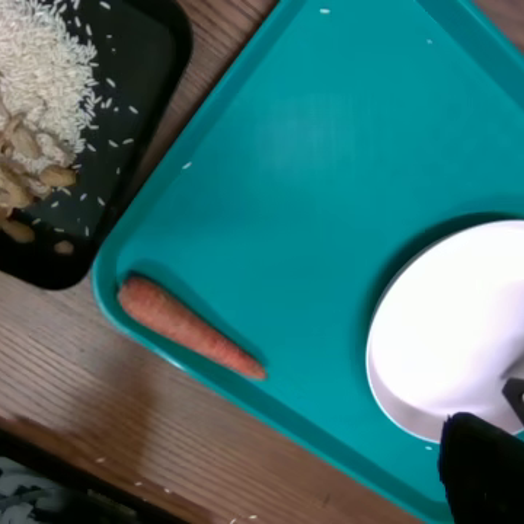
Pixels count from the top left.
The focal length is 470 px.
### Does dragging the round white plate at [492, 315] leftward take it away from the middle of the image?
No

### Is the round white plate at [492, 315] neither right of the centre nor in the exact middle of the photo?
No

